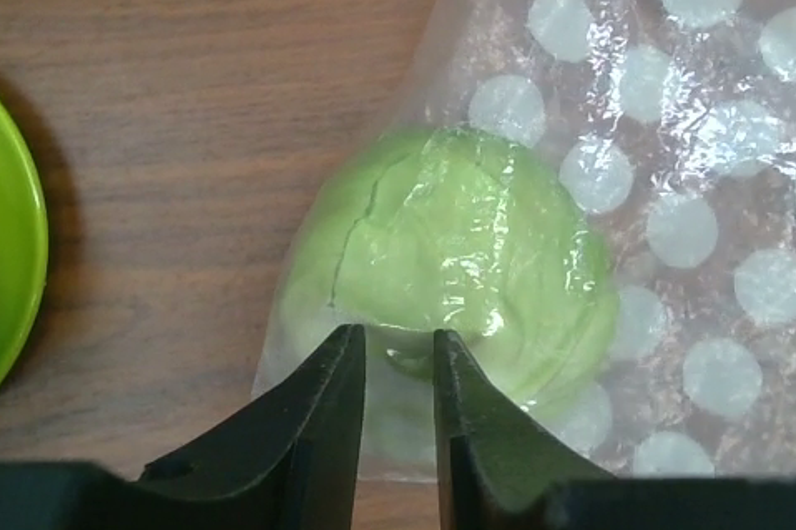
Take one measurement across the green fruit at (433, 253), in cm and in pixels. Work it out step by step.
Actual size ~ 9.1 cm
Opposite edges: (305, 225), (615, 293)
Size in pixels = sqrt((615 - 305)**2 + (293 - 225)**2) = 317 px
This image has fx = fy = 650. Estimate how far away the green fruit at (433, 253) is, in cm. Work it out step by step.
Distance from the camera = focal length * actual size / size in pixels = 650 * 9.1 / 317 = 18.7 cm
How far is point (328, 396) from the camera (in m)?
0.101
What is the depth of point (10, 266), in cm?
20.2
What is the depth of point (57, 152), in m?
0.216
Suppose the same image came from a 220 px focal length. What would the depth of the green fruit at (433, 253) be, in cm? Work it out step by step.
Distance from the camera = focal length * actual size / size in pixels = 220 * 9.1 / 317 = 6.3 cm
